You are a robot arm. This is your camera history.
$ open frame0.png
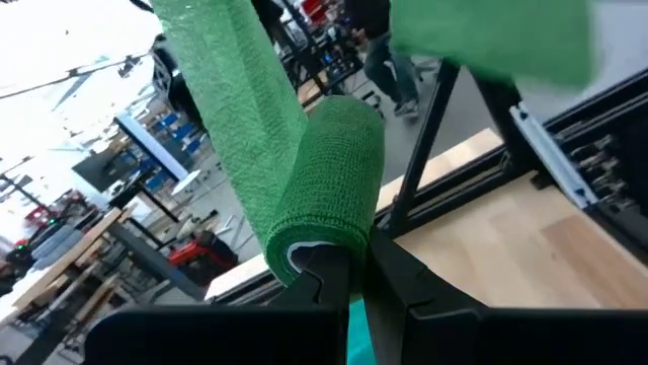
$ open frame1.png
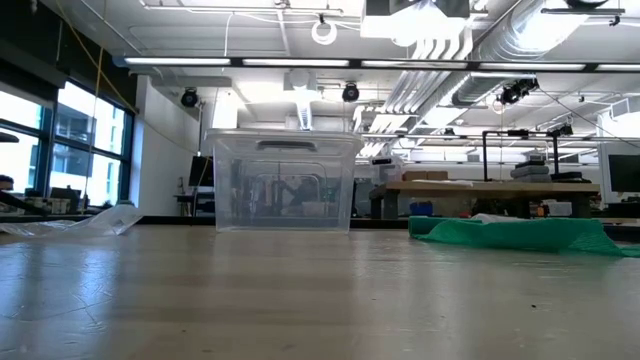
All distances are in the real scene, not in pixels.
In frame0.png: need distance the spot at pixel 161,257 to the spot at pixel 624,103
Just about 2.52 m.

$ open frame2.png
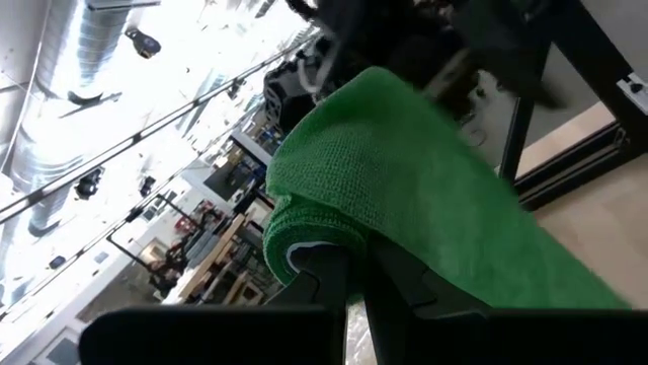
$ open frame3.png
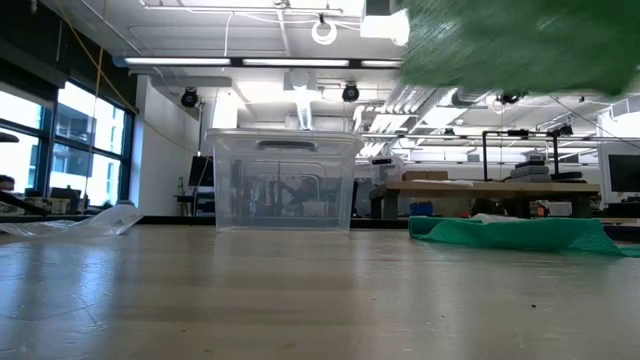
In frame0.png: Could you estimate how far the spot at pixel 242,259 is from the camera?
That's 2.85 m.

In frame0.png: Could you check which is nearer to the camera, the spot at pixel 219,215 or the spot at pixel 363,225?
The spot at pixel 363,225 is the nearer one.

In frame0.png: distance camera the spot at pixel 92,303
About 2.27 m.

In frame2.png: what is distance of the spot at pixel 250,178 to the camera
About 4.69 m from the camera.

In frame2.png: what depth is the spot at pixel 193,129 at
It's about 5.01 m away.

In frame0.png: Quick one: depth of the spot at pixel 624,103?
0.45 m.

